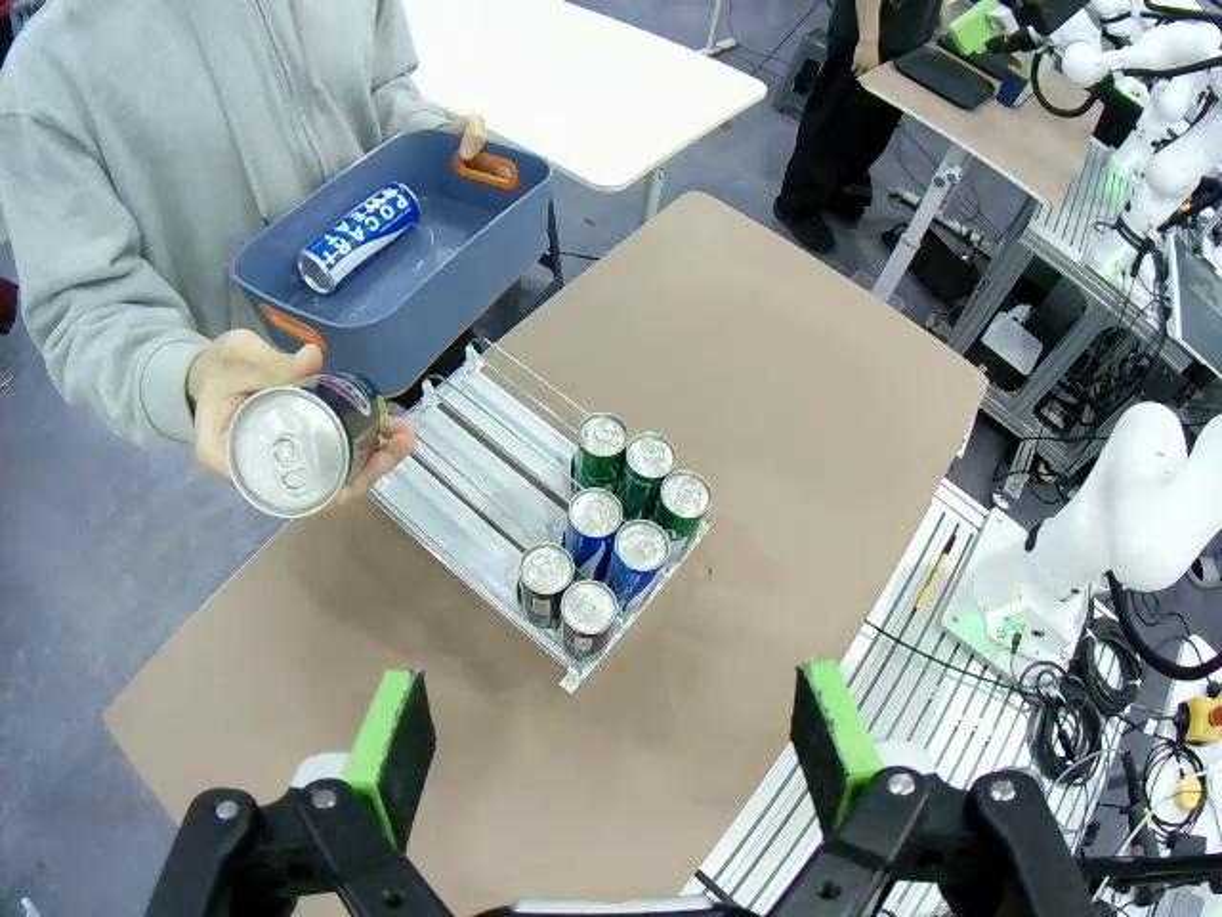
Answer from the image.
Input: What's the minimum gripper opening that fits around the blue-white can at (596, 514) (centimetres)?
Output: 4.5
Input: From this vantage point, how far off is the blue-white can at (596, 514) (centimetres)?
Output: 64.4
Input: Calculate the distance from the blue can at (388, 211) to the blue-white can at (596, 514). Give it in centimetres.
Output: 37.6
